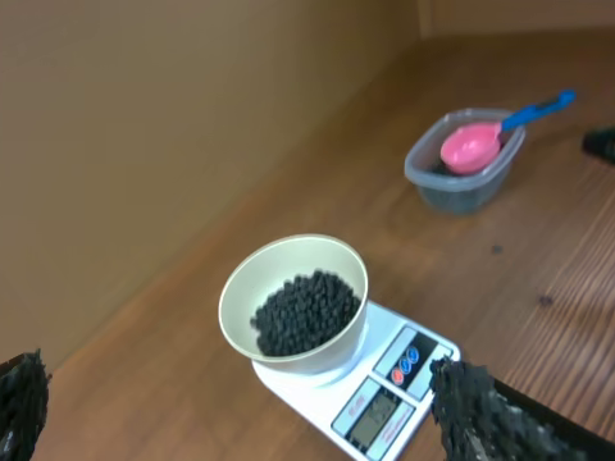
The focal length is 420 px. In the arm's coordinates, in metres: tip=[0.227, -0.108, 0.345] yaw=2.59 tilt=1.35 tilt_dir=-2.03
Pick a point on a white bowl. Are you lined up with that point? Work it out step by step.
White bowl: at (296, 307)
Spot straight below the gripper: below the image
Offset right in the image ≈ -0.063 m
Offset up in the image ≈ 0.257 m
Image right, in the arm's axes = (cos(yaw), sin(yaw)) = (cos(2.59), sin(2.59)) = (-0.852, 0.524)
Image up, in the arm's axes = (-sin(yaw), cos(yaw)) = (-0.524, -0.852)
Move = offset right × image right + offset up × image up = -0.063 × (-0.852, 0.524) + 0.257 × (-0.524, -0.852) = (-0.081, -0.252) m
New position = tip + move = (0.227, -0.108) + (-0.081, -0.252) = (0.146, -0.360) m
Distance to move = √((-0.081)² + (-0.252)²) = 0.265 m
Lined up (within 0.02 m)? 0.265 ≥ 0.02, so no
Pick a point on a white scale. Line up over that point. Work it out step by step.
White scale: at (377, 386)
Spot straight below the gripper: below the image
Offset right in the image ≈ 0.000 m
Offset up in the image ≈ 0.170 m
Image right, in the arm's axes = (cos(yaw), sin(yaw)) = (cos(2.59), sin(2.59)) = (-0.852, 0.524)
Image up, in the arm's axes = (-sin(yaw), cos(yaw)) = (-0.524, -0.852)
Move = offset right × image right + offset up × image up = 0.000 × (-0.852, 0.524) + 0.170 × (-0.524, -0.852) = (-0.089, -0.145) m
New position = tip + move = (0.227, -0.108) + (-0.089, -0.145) = (0.138, -0.253) m
Distance to move = √((-0.089)² + (-0.145)²) = 0.170 m
Lined up already (within 0.02 m)? 0.170 ≥ 0.02, so no
